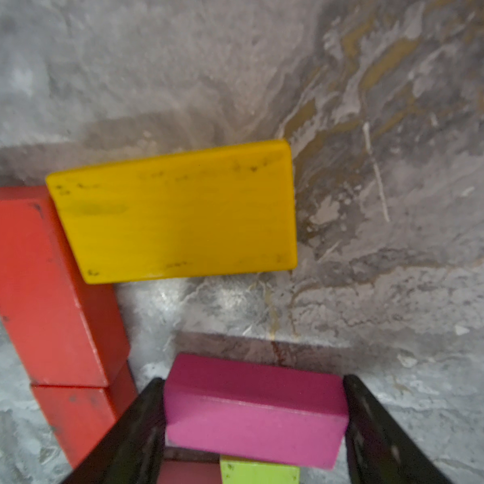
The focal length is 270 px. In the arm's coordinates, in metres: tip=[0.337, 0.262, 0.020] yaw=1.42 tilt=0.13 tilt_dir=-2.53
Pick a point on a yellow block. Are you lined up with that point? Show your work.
Yellow block: pixel (192, 214)
Going straight down, the gripper lands at: (258, 393)
Error right in the image ≈ -0.017 m
Error up in the image ≈ 0.063 m
Image right, in the arm's axes = (cos(yaw), sin(yaw)) = (cos(1.42), sin(1.42)) = (0.150, 0.989)
Image up, in the arm's axes = (-sin(yaw), cos(yaw)) = (-0.989, 0.150)
Move = error right × image right + error up × image up = -0.017 × (0.150, 0.989) + 0.063 × (-0.989, 0.150) = (-0.065, -0.007) m
New position = tip + move = (0.337, 0.262) + (-0.065, -0.007) = (0.272, 0.255) m
Distance to move = √((-0.065)² + (-0.007)²) = 0.065 m
Lined up (within 0.02 m)? 0.065 ≥ 0.02, so no
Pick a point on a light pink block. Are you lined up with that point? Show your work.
Light pink block: pixel (259, 412)
Going straight down, the gripper lands at: (258, 393)
Error right in the image ≈ 0.001 m
Error up in the image ≈ 0.003 m
Image right, in the arm's axes = (cos(yaw), sin(yaw)) = (cos(1.42), sin(1.42)) = (0.150, 0.989)
Image up, in the arm's axes = (-sin(yaw), cos(yaw)) = (-0.989, 0.150)
Move = error right × image right + error up × image up = 0.001 × (0.150, 0.989) + 0.003 × (-0.989, 0.150) = (-0.003, 0.001) m
New position = tip + move = (0.337, 0.262) + (-0.003, 0.001) = (0.334, 0.263) m
Distance to move = √((-0.003)² + 0.001²) = 0.003 m
Lined up (within 0.02 m)? 0.003 < 0.02, so yes
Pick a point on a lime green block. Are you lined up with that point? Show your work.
Lime green block: pixel (237, 466)
Going straight down, the gripper lands at: (258, 393)
Error right in the image ≈ -0.007 m
Error up in the image ≈ -0.027 m
Image right, in the arm's axes = (cos(yaw), sin(yaw)) = (cos(1.42), sin(1.42)) = (0.150, 0.989)
Image up, in the arm's axes = (-sin(yaw), cos(yaw)) = (-0.989, 0.150)
Move = error right × image right + error up × image up = -0.007 × (0.150, 0.989) + (-0.027) × (-0.989, 0.150) = (0.026, -0.011) m
New position = tip + move = (0.337, 0.262) + (0.026, -0.011) = (0.363, 0.251) m
Distance to move = √(0.026² + (-0.011)²) = 0.028 m
Lined up (within 0.02 m)? 0.028 ≥ 0.02, so no
